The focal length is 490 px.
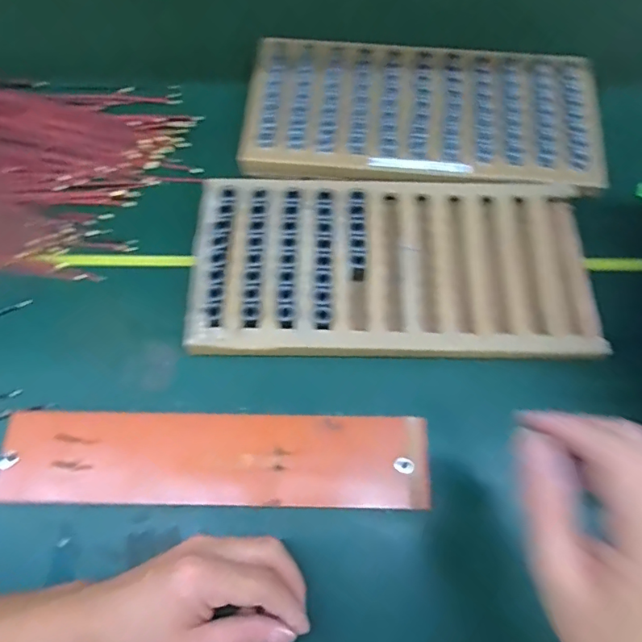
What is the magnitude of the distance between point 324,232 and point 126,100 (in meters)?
0.30

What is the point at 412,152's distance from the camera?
48.9 cm

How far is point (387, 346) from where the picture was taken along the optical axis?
41.8 cm

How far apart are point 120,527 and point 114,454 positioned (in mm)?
57

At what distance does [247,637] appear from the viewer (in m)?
0.32

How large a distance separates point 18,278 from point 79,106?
0.707 feet

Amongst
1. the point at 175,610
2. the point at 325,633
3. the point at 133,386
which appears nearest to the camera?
the point at 175,610

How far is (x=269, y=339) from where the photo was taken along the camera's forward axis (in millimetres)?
422

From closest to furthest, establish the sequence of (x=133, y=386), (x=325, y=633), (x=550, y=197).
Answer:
(x=325, y=633) → (x=133, y=386) → (x=550, y=197)

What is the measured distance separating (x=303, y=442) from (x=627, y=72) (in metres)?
0.57

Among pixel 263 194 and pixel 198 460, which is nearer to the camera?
pixel 198 460

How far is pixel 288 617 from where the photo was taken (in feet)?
1.06

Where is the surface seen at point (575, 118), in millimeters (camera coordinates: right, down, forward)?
(265, -211, 505)

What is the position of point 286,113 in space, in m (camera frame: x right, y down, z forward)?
(-0.036, -0.218, 0.510)

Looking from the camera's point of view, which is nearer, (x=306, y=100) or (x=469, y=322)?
(x=469, y=322)

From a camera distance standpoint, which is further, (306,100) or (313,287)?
(306,100)

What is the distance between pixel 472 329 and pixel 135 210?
0.35m

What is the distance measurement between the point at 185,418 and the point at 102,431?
0.07 m

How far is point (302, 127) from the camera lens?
50.4 centimetres

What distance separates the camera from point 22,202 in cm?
49.5

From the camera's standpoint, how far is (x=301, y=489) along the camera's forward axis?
0.39 metres

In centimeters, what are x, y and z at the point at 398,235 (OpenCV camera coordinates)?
(7.3, -8.1, 45.6)

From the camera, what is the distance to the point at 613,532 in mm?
214
